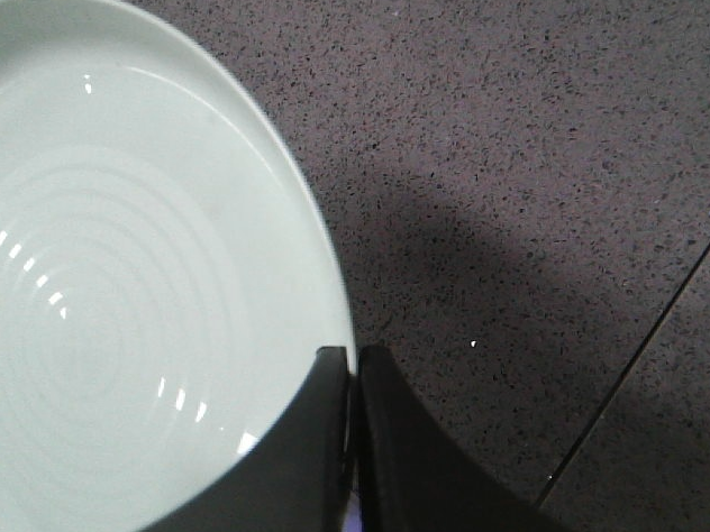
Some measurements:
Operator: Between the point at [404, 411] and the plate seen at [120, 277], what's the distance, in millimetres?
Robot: 89 mm
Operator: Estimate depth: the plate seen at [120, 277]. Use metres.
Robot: 0.144 m
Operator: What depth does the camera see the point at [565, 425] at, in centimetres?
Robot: 24.4 cm
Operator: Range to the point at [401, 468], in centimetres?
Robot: 7.4 cm
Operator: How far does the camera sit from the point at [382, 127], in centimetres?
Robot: 30.8 cm
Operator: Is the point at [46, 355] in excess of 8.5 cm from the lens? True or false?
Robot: true
